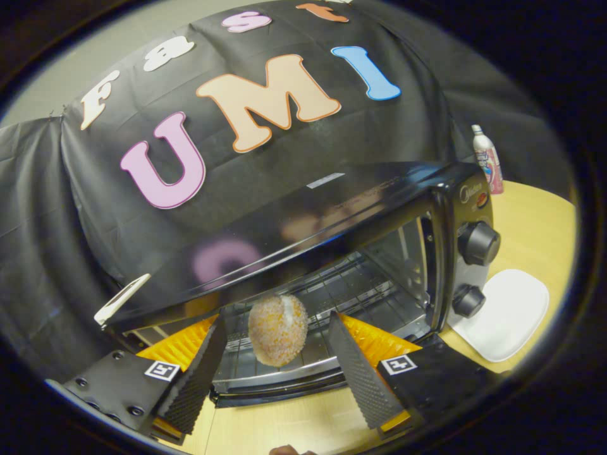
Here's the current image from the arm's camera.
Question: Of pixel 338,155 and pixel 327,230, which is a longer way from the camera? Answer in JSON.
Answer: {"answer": "pixel 338,155"}

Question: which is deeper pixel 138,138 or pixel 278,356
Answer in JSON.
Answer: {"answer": "pixel 138,138"}

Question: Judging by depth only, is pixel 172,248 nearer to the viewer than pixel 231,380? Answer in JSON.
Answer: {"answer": false}

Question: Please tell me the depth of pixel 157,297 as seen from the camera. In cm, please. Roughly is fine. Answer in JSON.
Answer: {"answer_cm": 11}

